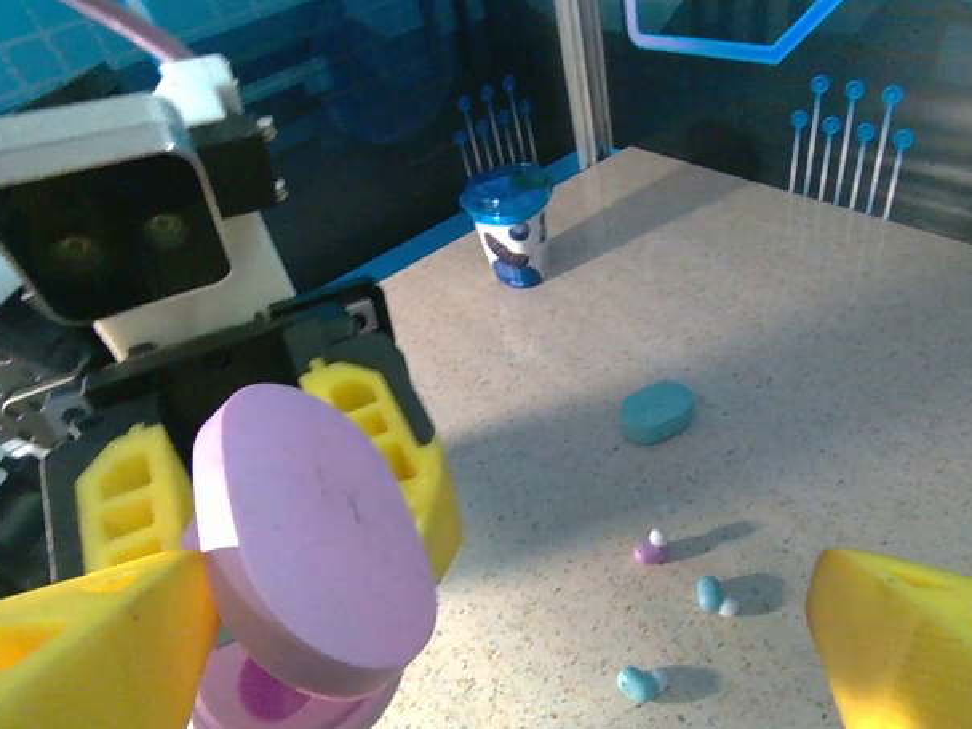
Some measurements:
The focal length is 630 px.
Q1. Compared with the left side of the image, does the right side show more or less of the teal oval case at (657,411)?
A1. More

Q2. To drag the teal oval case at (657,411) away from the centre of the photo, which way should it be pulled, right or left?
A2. Right

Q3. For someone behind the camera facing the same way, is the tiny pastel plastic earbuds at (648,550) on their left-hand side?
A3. No

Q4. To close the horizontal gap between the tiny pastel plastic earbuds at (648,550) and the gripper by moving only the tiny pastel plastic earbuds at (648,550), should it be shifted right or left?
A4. Left

